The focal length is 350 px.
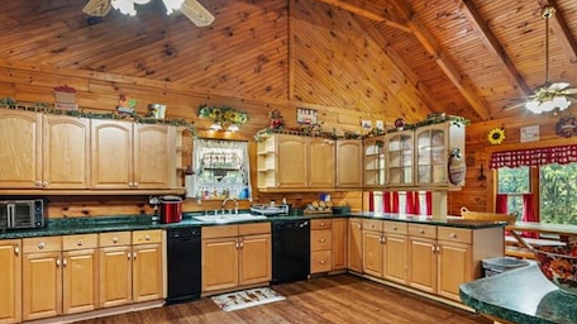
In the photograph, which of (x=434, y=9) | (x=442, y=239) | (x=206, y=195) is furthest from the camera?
(x=434, y=9)

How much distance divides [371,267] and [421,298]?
839mm

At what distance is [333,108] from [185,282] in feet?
12.6

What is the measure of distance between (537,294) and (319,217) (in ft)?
12.6

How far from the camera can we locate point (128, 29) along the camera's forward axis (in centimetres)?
456

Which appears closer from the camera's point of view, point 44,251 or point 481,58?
point 44,251

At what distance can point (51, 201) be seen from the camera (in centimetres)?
381

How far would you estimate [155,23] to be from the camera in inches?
187

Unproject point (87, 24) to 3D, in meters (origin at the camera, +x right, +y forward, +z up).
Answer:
(-2.49, 4.31, 1.69)

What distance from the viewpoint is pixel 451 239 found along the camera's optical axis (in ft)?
12.9

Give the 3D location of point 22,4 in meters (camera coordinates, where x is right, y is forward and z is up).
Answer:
(-3.05, 3.96, 1.79)

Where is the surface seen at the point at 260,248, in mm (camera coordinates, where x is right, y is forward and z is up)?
(-380, 4446, -1136)

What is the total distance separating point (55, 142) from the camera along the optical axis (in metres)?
3.56

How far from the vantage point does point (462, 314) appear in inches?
144

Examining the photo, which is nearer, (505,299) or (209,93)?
(505,299)

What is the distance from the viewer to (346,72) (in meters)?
6.45

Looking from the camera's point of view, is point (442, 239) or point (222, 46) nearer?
point (442, 239)

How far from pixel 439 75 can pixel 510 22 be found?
155 cm

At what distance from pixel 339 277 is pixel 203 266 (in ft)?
6.82

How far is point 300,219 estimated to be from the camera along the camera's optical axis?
4.81 m

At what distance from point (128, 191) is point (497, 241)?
4.31m

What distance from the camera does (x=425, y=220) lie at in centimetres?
430

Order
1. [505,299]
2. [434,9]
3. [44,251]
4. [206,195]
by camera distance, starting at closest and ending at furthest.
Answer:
[505,299]
[44,251]
[206,195]
[434,9]
